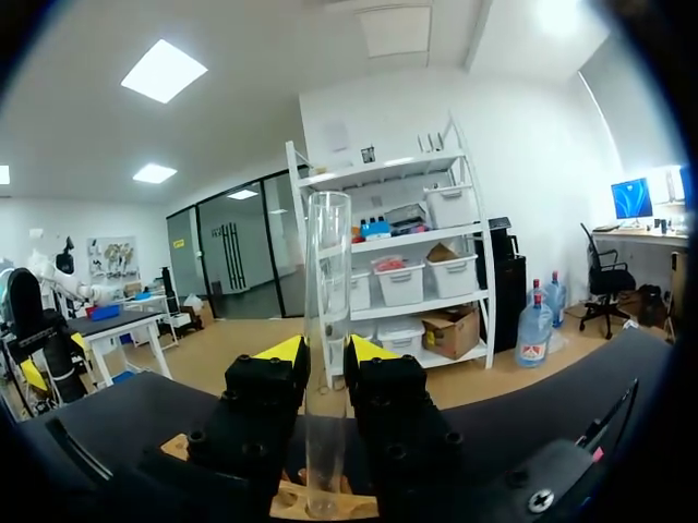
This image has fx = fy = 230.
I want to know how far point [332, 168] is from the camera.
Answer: Around 143.8 cm.
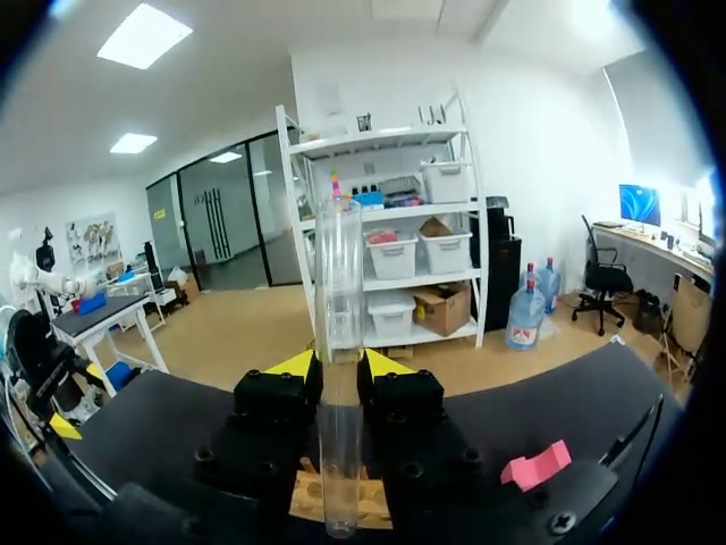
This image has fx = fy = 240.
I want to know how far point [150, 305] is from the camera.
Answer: Around 285.3 cm.
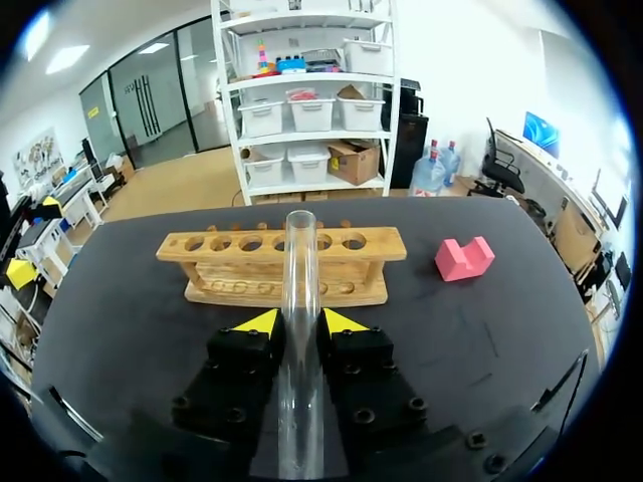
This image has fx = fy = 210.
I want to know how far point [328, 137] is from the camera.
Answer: Around 132.6 cm.
